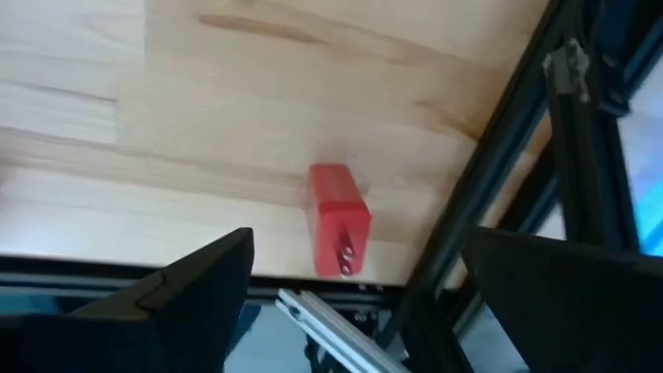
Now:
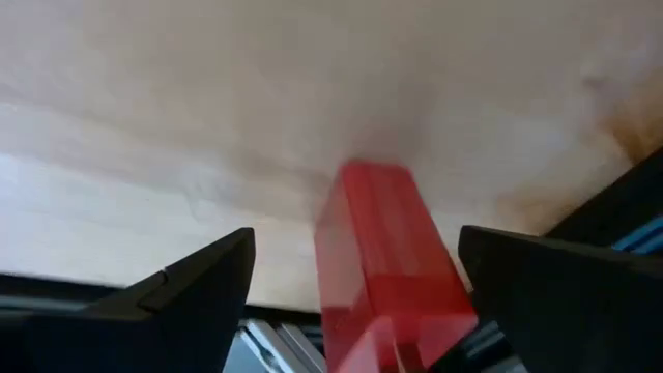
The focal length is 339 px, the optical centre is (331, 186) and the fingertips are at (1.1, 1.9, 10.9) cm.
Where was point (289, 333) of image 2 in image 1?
[310, 298]
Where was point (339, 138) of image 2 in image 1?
[305, 150]
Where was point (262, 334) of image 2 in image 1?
[290, 298]
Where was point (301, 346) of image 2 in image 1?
[322, 307]
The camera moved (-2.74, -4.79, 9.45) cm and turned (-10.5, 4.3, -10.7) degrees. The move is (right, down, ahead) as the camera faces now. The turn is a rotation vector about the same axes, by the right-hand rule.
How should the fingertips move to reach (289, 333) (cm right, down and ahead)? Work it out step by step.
In image 1: (310, 298)
Lens distortion: small
With the camera's turn undone = (310, 298) rotated by (10.5, -4.3, 10.7) degrees = (272, 225)
Disparity in y = 225 - 333 = -108 px
Pixels from centre = 225 - 186 = 39 px
Depth = (focal length * move down - pixels from centre * move ahead) / disparity = (339 * (-4.79) - 39 * 9.45) / (-108) = (-1623.81 - 368.55) / (-108) = -1992.36 / (-108) = 18.4 cm
Right of the camera = (x - centre x) * depth / focal length = (289 - 331) * 18.4 / 339 = -2.3 cm
Down from the camera = (y - centre y) * depth / focal length = (333 - 186) * 18.4 / 339 = 8.0 cm
Offset = (right, down, depth) - fingertips = (-2.3, 8.0, 18.4) - (1.1, 1.9, 10.9) = (-3.4, 6.1, 7.5) cm
Would closing now pinch that exact spot? no
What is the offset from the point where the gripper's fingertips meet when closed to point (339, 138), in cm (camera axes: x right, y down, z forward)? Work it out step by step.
In image 1: (305, 150)
Lens distortion: small
With the camera's turn undone = (305, 150) rotated by (10.5, -4.3, 10.7) degrees = (291, 78)
Disparity in y = 78 - 138 = -60 px
Pixels from centre = 78 - 186 = -108 px
Depth = (focal length * move down - pixels from centre * move ahead) / disparity = (339 * (-4.79) - (-108) * 9.45) / (-60) = (-1623.81 - (-1020.6)) / (-60) = -603.21 / (-60) = 10.1 cm
Right of the camera = (x - centre x) * depth / focal length = (339 - 331) * 10.1 / 339 = 0.2 cm
Down from the camera = (y - centre y) * depth / focal length = (138 - 186) * 10.1 / 339 = -1.4 cm
Offset = (right, down, depth) - fingertips = (0.2, -1.4, 10.1) - (1.1, 1.9, 10.9) = (-0.9, -3.3, -0.8) cm
Would closing now pinch that exact spot? no
